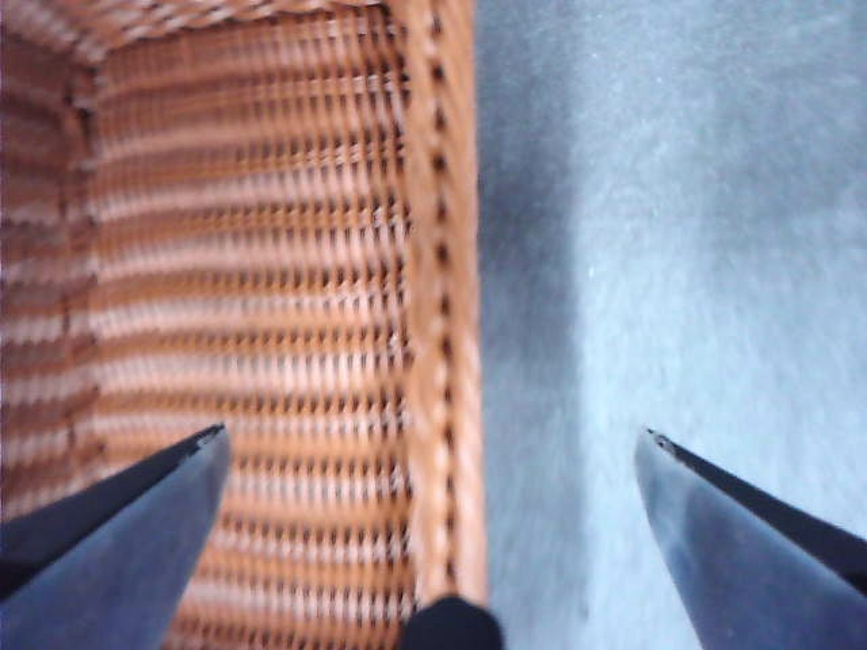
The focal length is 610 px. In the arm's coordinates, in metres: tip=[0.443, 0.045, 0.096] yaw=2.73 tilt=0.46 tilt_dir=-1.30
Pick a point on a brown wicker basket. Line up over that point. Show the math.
Brown wicker basket: pixel (239, 176)
Where the gripper would land: (510, 396)
Gap right in the image ≈ -0.095 m
Gap up in the image ≈ 0.074 m
Image right, in the arm's axes = (cos(yaw), sin(yaw)) = (cos(2.73), sin(2.73)) = (-0.916, 0.400)
Image up, in the arm's axes = (-sin(yaw), cos(yaw)) = (-0.400, -0.916)
Move = gap right × image right + gap up × image up = -0.095 × (-0.916, 0.400) + 0.074 × (-0.400, -0.916) = (0.057, -0.106) m
Goal = tip + move = (0.443, 0.045) + (0.057, -0.106) = (0.500, -0.061) m
Length of the move = √(0.057² + (-0.106)²) = 0.120 m
Lined up to begin with (within 0.02 m)? 0.120 ≥ 0.02, so no
